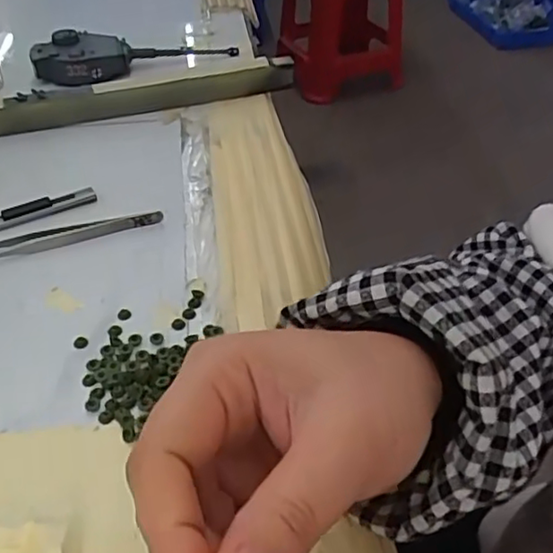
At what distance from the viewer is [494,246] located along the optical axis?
365 millimetres

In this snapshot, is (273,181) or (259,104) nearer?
(273,181)

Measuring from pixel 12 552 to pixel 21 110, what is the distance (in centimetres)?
36.1

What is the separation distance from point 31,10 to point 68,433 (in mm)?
952

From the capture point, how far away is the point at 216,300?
34.5 cm

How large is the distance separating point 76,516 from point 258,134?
0.310 metres

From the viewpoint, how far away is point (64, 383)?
1.000 feet

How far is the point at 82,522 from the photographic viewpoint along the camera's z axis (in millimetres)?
253

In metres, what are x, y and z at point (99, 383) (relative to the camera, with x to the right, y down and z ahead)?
(-0.087, 0.052, 0.304)

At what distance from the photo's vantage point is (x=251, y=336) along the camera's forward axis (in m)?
0.205

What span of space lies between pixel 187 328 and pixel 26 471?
0.340 feet

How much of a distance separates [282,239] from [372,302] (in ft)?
0.526

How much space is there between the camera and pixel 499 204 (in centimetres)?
207.2

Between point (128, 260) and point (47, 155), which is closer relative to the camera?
point (128, 260)

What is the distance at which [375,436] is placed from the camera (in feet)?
0.604

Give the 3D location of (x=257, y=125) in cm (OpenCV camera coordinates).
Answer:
(-1.5, -12.0, 49.0)

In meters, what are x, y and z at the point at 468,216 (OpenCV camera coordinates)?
(0.617, -0.196, 2.046)

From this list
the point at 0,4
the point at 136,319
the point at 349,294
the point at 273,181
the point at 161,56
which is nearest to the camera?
the point at 349,294

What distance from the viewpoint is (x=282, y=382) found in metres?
0.192

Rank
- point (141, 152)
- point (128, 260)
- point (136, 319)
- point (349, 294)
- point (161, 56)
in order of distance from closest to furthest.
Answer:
point (349, 294)
point (136, 319)
point (128, 260)
point (141, 152)
point (161, 56)

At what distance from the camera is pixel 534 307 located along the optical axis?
316 millimetres

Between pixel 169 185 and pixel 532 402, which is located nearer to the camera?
pixel 532 402

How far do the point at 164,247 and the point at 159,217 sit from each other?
0.022 metres
